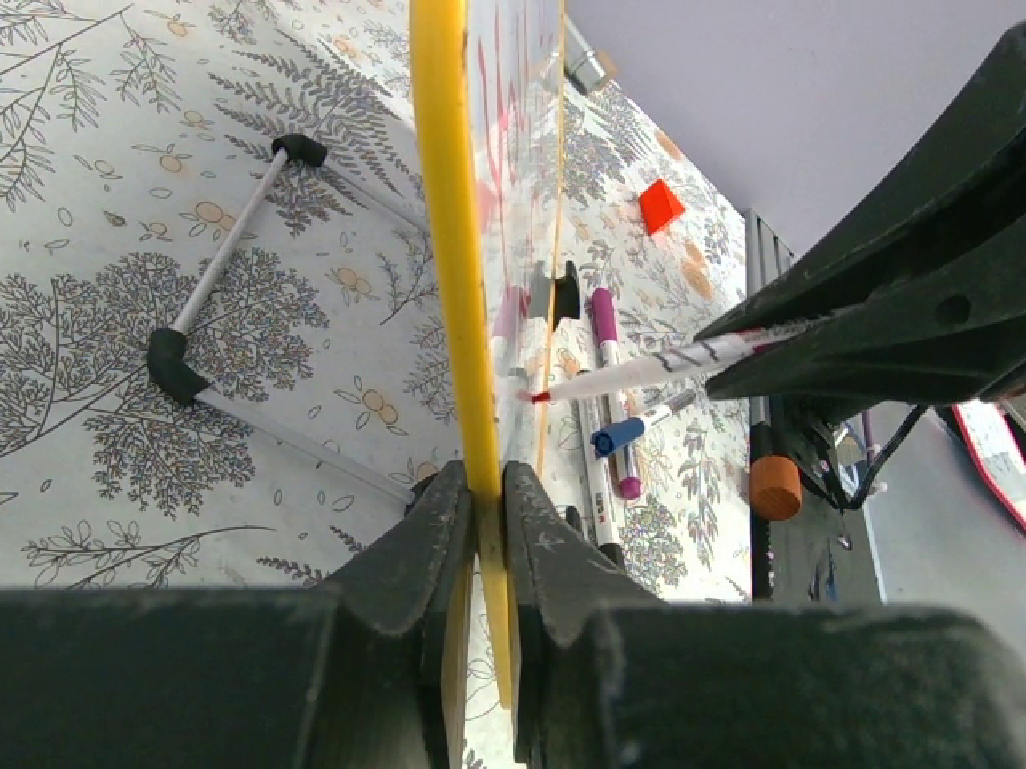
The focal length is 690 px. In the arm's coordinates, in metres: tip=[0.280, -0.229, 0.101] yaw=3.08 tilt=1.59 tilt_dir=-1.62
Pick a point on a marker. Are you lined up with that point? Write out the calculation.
Marker: pixel (605, 311)
Where the gripper would land if lowered straight down: (300, 617)
Error right in the image: about 0.146 m
Error up in the image: about 0.223 m
Image right, in the arm's axes = (cos(yaw), sin(yaw)) = (cos(3.08), sin(3.08)) = (-0.998, 0.062)
Image up, in the arm's axes = (-sin(yaw), cos(yaw)) = (-0.062, -0.998)
Move = error right * image right + error up * image up = 0.146 * (-0.998, 0.062) + 0.223 * (-0.062, -0.998) = (-0.160, -0.214) m
Goal = tip + move = (0.280, -0.229) + (-0.160, -0.214) = (0.120, -0.443) m
Length of the move = sqrt((-0.160)^2 + (-0.214)^2) = 0.267 m
Lined up (within 0.02 m)? 0.267 >= 0.02, so no
